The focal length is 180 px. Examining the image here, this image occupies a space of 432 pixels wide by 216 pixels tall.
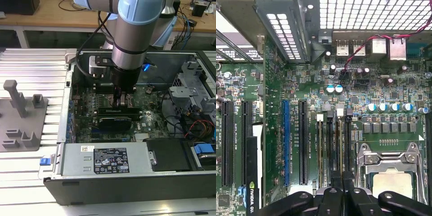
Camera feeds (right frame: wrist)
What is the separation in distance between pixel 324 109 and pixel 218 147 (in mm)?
123

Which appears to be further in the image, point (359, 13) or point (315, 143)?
point (315, 143)

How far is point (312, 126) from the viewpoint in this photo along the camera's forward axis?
200mm

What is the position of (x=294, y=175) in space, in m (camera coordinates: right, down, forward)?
(-0.032, 0.075, 0.196)

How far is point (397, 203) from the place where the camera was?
0.284 feet

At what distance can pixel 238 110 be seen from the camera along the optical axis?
200 millimetres

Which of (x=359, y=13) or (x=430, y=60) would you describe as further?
(x=430, y=60)

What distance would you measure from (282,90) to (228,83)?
2.67 inches

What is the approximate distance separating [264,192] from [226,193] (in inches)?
3.91

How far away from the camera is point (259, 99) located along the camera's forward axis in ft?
0.661

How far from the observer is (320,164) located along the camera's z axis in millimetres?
192

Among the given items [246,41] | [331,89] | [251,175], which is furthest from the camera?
[331,89]

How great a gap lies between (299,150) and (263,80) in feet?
0.311

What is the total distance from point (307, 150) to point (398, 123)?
0.350 ft

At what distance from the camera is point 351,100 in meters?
0.202

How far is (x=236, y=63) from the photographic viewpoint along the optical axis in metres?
0.205

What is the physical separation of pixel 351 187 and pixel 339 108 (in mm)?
85

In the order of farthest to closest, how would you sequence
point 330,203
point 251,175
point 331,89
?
point 331,89, point 251,175, point 330,203

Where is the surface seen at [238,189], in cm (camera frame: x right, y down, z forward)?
(-8.7, 8.3, 18.1)

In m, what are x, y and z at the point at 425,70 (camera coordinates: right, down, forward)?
(0.119, -0.045, 0.206)

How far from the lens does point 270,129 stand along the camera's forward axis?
140mm

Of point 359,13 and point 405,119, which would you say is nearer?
point 359,13

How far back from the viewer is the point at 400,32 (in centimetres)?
17.2
